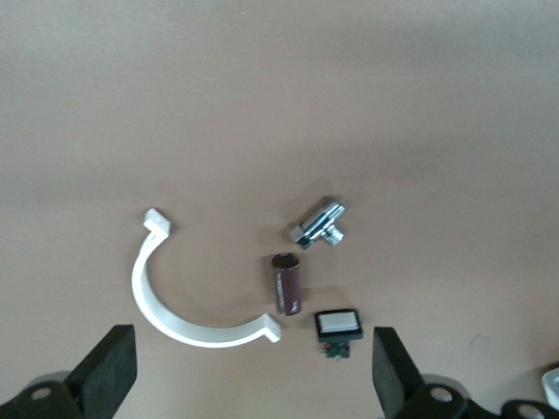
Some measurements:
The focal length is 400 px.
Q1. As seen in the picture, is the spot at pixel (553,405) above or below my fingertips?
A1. below

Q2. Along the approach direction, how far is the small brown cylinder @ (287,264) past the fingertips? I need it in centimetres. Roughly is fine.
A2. 24 centimetres

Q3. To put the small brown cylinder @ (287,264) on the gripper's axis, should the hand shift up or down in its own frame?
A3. down

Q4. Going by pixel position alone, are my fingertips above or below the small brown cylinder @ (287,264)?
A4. below

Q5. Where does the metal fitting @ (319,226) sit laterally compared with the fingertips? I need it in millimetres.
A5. 49 millimetres right

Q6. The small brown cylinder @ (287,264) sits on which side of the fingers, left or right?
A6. right

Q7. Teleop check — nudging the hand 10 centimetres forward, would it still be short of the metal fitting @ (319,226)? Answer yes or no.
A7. yes

